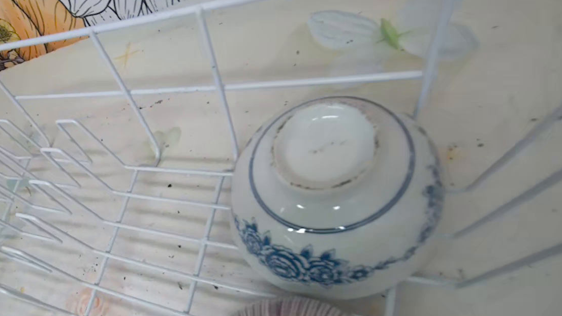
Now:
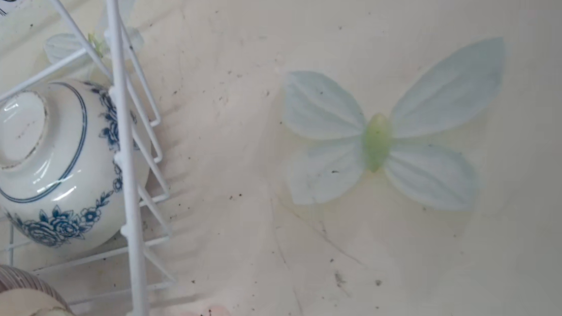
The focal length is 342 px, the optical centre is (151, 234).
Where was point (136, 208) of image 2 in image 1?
moved
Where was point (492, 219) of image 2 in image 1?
out of view
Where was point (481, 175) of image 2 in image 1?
out of view
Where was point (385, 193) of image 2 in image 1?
out of view
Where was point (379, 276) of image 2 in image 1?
out of view
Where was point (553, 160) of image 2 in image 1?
out of view
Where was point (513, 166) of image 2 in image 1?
out of view
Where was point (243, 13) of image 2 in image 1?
out of view
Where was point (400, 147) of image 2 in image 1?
out of view
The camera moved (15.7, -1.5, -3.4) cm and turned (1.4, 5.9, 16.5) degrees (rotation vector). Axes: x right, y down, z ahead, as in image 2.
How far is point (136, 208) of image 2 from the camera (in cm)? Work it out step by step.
Match in image 1: it moved, so can't triangulate
Depth by eye ≈ 10.9 cm
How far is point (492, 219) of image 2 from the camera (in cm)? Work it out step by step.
Match in image 1: out of view, so can't triangulate
Depth by eye ≈ 15.8 cm
